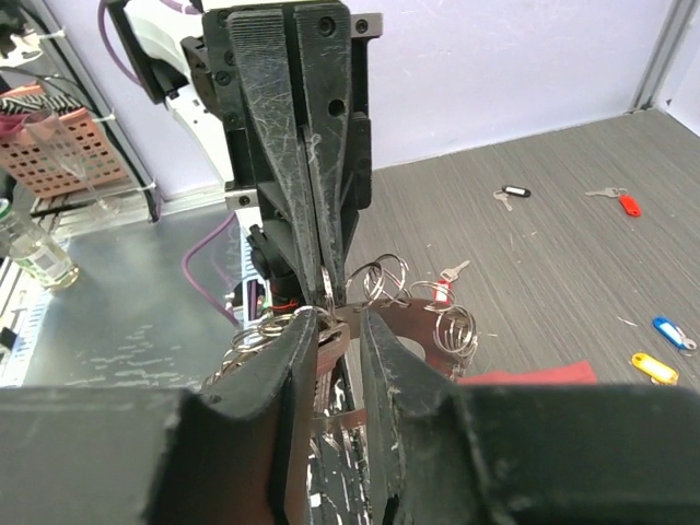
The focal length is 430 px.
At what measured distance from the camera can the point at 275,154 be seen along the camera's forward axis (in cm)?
17.4

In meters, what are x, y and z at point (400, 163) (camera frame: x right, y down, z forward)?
(0.110, -0.202, 0.834)

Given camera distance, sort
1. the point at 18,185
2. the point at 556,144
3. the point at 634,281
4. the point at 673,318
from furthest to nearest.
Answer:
the point at 18,185, the point at 556,144, the point at 634,281, the point at 673,318

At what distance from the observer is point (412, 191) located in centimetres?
77.7

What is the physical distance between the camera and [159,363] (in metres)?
0.61

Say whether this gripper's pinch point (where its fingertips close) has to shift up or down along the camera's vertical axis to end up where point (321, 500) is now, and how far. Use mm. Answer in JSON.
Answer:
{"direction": "down", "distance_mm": 240}

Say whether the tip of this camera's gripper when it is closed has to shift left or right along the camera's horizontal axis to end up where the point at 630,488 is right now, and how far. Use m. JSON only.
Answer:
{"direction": "right", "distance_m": 0.022}

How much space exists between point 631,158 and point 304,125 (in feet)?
2.60

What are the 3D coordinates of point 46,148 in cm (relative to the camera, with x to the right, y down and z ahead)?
(-56.3, -22.6, 80.4)

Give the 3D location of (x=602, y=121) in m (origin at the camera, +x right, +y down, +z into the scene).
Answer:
(0.506, -0.285, 0.834)

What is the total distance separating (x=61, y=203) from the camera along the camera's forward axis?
0.90m

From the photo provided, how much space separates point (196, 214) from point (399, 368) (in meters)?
0.79

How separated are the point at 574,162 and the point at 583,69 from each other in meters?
0.20

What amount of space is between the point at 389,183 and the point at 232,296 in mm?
355

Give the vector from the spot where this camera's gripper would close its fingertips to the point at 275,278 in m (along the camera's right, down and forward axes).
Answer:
(-0.090, -0.003, 0.425)

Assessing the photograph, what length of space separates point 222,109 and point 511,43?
2.417ft

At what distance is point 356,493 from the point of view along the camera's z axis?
0.47 meters

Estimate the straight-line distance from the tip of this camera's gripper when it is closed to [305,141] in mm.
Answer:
77

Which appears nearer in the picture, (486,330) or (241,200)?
(241,200)

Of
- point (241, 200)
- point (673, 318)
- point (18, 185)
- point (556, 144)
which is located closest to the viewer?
point (241, 200)

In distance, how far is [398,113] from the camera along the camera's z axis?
2.697 feet

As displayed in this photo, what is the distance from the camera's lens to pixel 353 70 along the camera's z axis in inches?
7.99

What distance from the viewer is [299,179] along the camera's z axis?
173 millimetres

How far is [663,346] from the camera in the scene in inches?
20.85

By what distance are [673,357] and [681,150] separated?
1.441 ft

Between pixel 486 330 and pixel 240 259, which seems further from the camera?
pixel 240 259

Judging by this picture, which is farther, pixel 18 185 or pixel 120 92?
pixel 18 185
